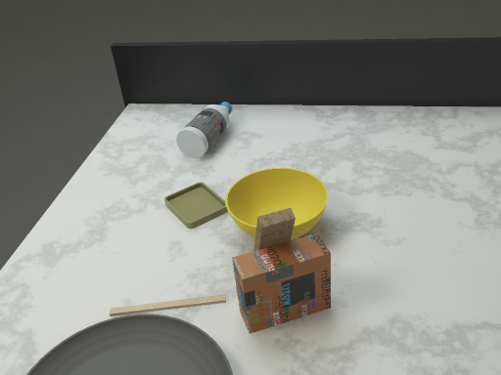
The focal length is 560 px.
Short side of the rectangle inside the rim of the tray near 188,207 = 8 centimeters
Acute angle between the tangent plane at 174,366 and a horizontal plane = 0°
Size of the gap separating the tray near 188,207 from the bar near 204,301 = 17 centimeters
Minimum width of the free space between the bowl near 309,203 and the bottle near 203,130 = 18 centimeters
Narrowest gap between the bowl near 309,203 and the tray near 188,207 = 4 centimeters
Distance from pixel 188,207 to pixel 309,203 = 22 centimeters
